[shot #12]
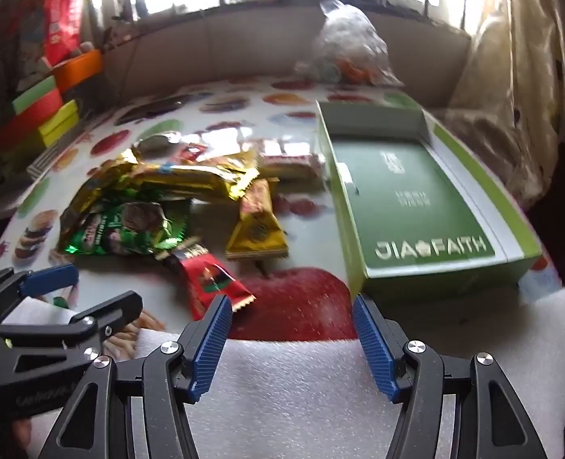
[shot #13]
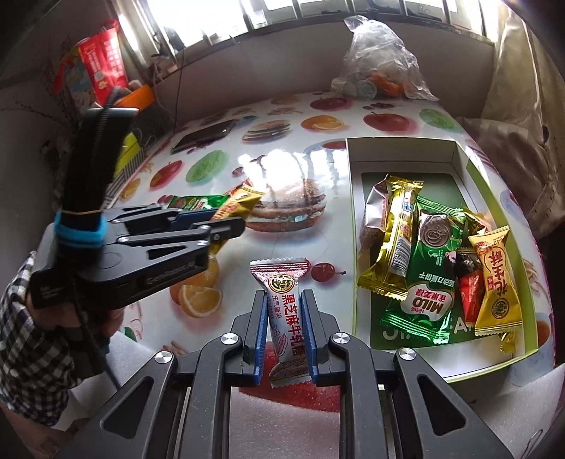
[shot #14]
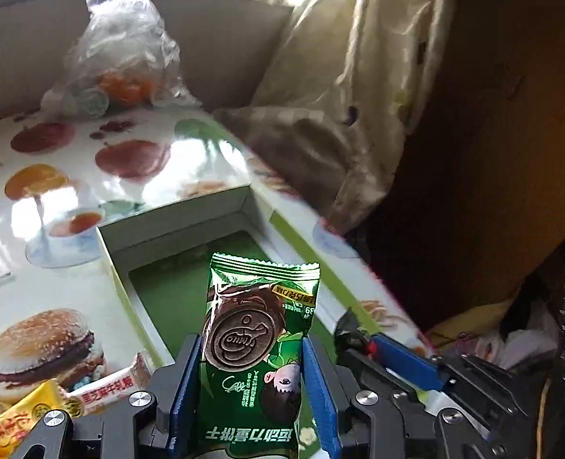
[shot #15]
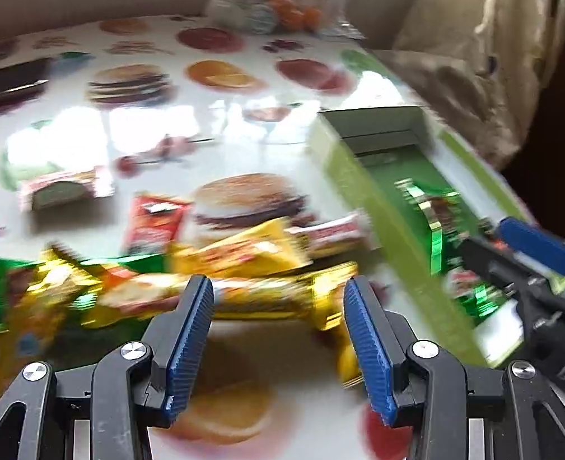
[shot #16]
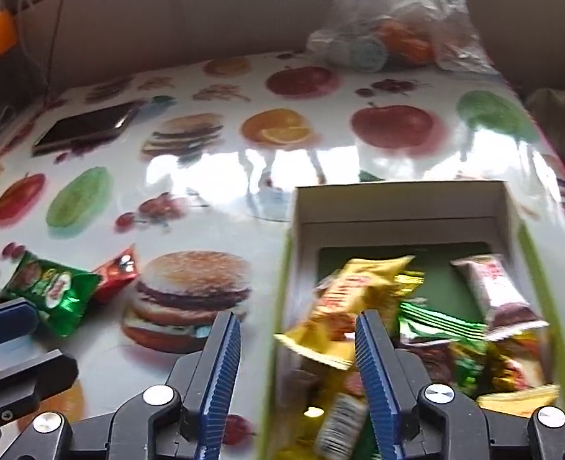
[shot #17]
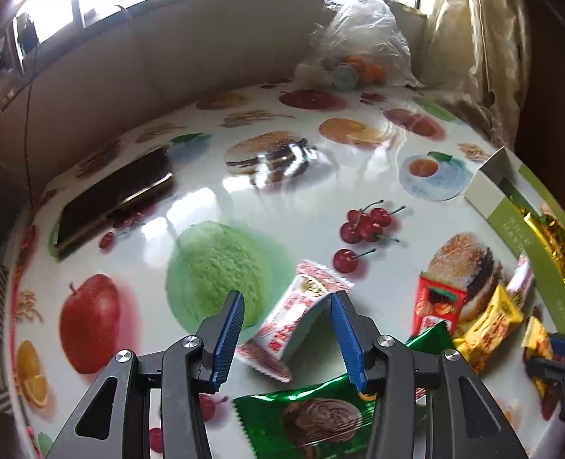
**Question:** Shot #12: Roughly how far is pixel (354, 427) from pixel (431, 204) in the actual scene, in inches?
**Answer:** ~7 in

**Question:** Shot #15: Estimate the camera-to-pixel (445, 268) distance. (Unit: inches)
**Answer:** ~9 in

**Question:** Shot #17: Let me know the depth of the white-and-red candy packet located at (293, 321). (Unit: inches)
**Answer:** ~4 in

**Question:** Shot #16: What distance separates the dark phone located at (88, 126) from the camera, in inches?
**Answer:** ~18 in

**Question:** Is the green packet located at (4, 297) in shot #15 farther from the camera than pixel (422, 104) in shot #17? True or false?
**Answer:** false

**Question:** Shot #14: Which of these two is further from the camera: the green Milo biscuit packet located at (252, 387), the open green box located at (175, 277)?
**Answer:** the open green box

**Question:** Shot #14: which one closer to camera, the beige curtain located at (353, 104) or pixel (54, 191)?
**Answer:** pixel (54, 191)

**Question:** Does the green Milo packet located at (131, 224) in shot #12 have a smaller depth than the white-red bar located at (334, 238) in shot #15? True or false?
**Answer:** true

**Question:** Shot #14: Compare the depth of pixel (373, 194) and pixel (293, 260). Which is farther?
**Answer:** pixel (373, 194)

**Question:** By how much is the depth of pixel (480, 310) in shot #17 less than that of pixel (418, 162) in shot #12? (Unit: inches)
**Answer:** 4 in

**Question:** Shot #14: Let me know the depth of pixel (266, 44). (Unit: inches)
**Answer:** ~24 in

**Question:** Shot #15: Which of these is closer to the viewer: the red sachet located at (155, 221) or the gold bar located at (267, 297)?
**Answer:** the gold bar

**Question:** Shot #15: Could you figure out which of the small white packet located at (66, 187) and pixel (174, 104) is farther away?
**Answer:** pixel (174, 104)

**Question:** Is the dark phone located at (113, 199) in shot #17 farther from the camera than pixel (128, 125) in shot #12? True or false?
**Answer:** false

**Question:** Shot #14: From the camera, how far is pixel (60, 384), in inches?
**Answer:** ~5 in

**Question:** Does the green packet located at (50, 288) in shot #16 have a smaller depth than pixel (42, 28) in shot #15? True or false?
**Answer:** true

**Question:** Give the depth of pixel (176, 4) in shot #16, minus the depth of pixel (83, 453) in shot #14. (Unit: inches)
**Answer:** 19 in

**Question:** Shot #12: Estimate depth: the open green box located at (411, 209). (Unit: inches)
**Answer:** ~7 in

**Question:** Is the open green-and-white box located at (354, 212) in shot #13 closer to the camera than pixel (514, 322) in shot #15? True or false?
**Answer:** true

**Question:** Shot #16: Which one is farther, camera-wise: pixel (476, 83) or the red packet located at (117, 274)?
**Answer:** pixel (476, 83)

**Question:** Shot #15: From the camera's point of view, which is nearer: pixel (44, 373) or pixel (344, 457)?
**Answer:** pixel (44, 373)

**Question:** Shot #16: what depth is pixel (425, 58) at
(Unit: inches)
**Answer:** ~16 in

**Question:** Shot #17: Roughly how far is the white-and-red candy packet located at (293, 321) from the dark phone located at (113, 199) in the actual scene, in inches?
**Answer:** ~8 in

